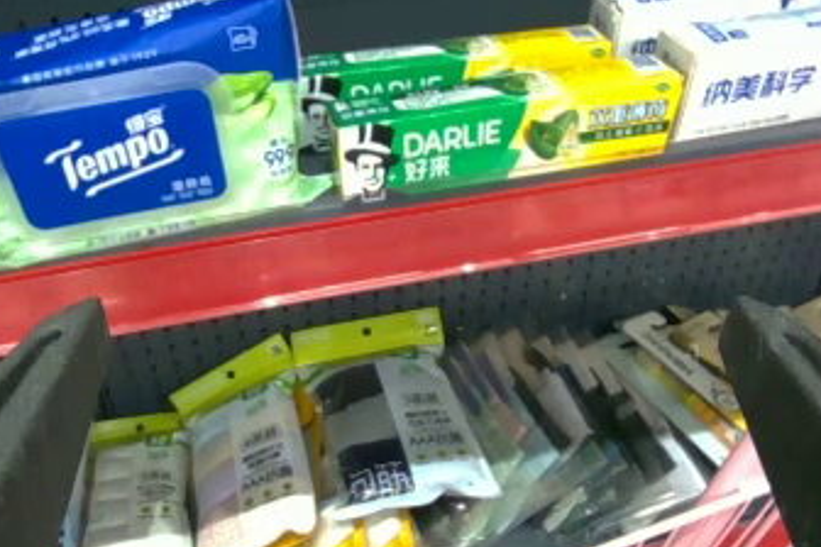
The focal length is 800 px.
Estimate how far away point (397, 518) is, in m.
0.72
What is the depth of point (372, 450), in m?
0.73
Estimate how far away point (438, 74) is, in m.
0.45
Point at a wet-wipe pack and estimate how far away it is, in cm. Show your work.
Pixel: (103, 123)
Edges: (67, 25), (110, 246)
Size in pixels = sqrt((110 - 67)^2 + (246 - 25)^2) = 225 px
Real size ≈ 10.4 cm
Depth = focal length * real size / size in pixels = 800 * 10.4 / 225 = 37.0 cm
